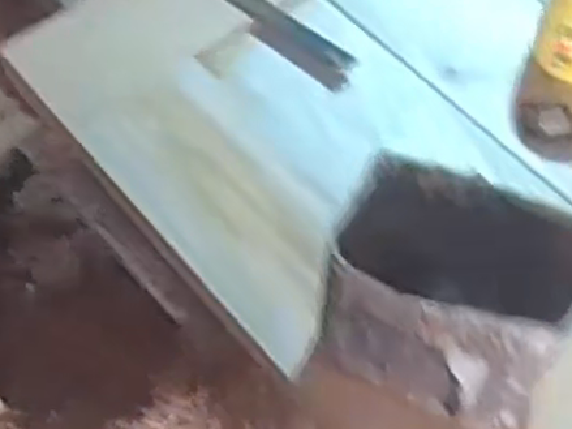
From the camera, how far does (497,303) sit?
2.552ft

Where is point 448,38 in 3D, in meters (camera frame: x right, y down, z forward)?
(0.167, -0.181, 0.981)

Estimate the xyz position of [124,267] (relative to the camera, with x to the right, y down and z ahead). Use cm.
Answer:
(-28.1, 9.2, 165.7)

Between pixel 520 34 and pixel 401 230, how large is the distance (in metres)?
0.315

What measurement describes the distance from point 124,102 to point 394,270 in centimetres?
32.0

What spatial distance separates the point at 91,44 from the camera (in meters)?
0.945

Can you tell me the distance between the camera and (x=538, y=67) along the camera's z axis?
956 mm

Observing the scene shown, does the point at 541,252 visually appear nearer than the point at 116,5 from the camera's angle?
Yes

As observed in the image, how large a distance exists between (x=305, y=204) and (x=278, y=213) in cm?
2.7

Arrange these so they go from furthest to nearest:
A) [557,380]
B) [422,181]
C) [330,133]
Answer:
1. [330,133]
2. [557,380]
3. [422,181]

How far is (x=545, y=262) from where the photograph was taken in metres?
0.764

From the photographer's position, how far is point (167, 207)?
0.863 m

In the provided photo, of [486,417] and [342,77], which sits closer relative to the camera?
[486,417]

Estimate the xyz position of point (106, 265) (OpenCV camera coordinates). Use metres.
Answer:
(-0.316, 0.089, 1.673)

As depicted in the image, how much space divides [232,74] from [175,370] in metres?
0.706

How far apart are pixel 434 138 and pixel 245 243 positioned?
214 millimetres

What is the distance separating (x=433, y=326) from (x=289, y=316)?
8.01 inches

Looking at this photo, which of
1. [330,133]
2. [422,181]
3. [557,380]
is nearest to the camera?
[422,181]

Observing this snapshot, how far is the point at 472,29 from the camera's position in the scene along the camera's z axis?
3.232 ft

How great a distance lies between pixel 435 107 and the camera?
0.930 m

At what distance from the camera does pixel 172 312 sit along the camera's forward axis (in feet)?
5.179

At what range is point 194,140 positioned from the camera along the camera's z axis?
910 millimetres

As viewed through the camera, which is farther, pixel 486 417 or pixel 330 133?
pixel 330 133
